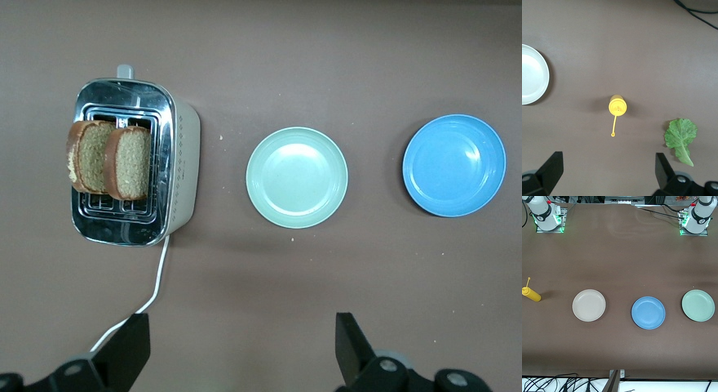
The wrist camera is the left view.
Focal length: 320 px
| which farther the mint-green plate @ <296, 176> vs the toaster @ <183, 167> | the mint-green plate |
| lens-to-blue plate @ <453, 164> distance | 62.3 cm |
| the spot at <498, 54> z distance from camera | 60.9 cm |
